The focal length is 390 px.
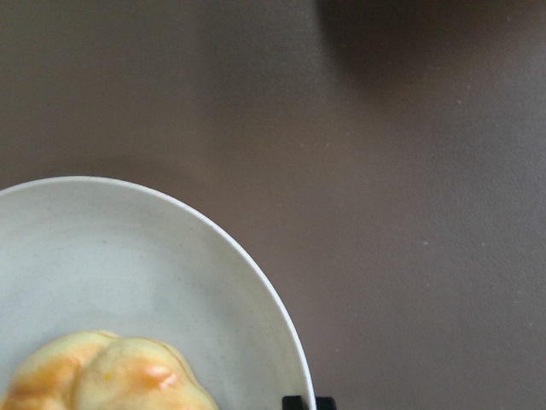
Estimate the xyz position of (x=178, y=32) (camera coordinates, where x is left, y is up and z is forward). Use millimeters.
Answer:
(44, 78, 181)

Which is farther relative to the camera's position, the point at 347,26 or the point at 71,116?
the point at 71,116

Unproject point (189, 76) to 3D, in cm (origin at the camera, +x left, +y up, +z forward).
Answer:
(3.8, 5.8, 17.9)

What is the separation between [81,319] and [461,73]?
0.188 m

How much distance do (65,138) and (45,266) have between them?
2.45 inches

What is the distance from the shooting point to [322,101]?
167mm

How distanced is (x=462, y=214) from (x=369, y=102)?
0.058 metres

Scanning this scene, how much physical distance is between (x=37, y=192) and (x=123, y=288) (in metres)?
0.051

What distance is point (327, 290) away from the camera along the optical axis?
16.2 centimetres

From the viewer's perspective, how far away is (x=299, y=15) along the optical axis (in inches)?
6.70

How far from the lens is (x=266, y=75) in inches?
6.75

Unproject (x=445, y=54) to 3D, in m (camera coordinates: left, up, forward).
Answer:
(-0.069, 0.060, 0.158)

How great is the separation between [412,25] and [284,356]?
14.1 centimetres

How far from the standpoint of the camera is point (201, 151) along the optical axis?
176 mm

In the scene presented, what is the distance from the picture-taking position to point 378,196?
0.160 m

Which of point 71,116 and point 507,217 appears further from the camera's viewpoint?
point 71,116

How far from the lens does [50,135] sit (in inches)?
7.56

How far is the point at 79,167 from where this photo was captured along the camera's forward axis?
0.617 ft

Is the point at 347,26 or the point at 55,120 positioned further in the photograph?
the point at 55,120

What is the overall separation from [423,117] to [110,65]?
144 millimetres

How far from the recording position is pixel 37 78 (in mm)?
195
